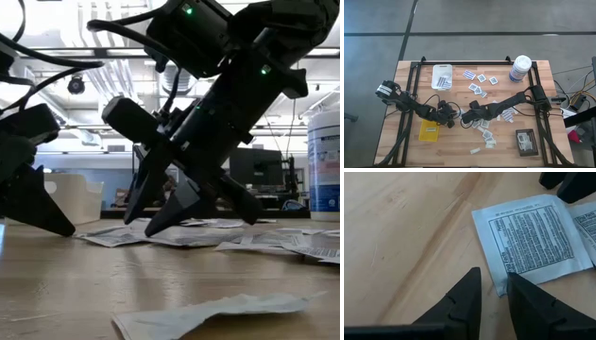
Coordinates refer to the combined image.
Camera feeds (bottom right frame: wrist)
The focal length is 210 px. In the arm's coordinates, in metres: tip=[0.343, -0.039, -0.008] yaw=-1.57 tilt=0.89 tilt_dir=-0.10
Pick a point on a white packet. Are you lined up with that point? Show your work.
White packet: pixel (533, 241)
Spot straight below the gripper: (495, 281)
Offset right in the image ≈ 0.021 m
Offset up in the image ≈ 0.022 m
Image right, in the arm's axes = (cos(yaw), sin(yaw)) = (cos(-1.57), sin(-1.57)) = (0.001, -1.000)
Image up, in the arm's axes = (-sin(yaw), cos(yaw)) = (1.000, 0.001)
Move = offset right * image right + offset up * image up = 0.021 * (0.001, -1.000) + 0.022 * (1.000, 0.001) = (0.022, -0.021) m
Goal = tip + move = (0.343, -0.039) + (0.022, -0.021) = (0.365, -0.060) m
Length of the move = sqrt(0.022^2 + (-0.021)^2) = 0.030 m
Lined up (within 0.02 m)? 0.030 >= 0.02, so no
